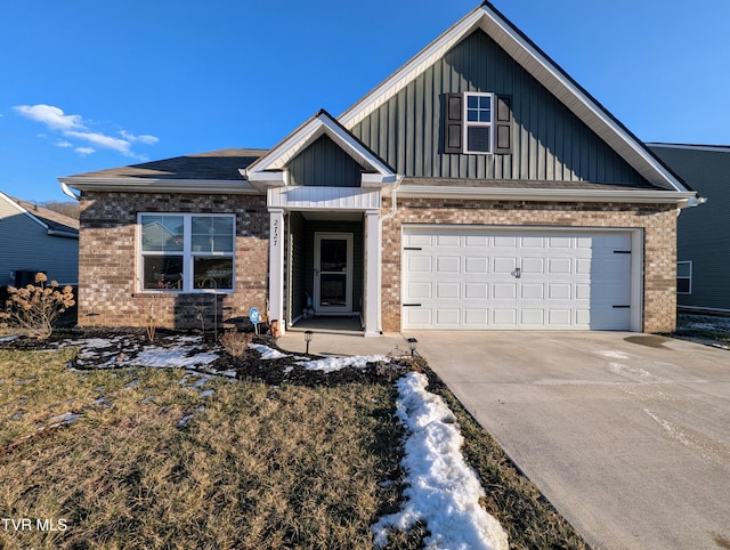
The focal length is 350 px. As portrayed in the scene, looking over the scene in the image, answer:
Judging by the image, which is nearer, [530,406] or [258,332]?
[530,406]

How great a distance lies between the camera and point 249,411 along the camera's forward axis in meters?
3.52

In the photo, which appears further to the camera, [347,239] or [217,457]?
[347,239]

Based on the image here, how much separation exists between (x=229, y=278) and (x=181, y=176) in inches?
95.9

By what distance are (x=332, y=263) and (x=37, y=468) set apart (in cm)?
823

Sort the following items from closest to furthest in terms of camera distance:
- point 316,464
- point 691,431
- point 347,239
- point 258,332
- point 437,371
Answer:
point 316,464 → point 691,431 → point 437,371 → point 258,332 → point 347,239

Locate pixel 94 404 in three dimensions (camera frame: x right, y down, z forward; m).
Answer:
(-2.83, 1.35, 3.68)

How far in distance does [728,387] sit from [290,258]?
739cm

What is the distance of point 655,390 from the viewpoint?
4305mm

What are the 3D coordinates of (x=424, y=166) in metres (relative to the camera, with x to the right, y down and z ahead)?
(1.40, -2.55, 8.24)

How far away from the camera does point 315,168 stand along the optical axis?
274 inches

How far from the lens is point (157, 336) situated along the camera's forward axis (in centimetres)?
688

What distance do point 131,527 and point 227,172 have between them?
736 centimetres

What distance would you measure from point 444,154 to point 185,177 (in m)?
5.79

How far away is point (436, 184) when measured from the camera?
774cm

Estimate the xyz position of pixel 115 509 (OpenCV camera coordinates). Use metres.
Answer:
(-1.51, 1.42, 2.13)

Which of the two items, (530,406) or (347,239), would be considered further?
(347,239)

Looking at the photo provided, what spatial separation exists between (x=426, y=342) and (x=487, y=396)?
8.72 ft

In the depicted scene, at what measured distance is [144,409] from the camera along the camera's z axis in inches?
141

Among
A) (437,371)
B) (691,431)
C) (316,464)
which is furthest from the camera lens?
(437,371)

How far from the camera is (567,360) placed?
5.62m

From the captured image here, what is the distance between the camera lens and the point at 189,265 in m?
7.66

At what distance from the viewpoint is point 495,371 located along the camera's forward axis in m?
4.97
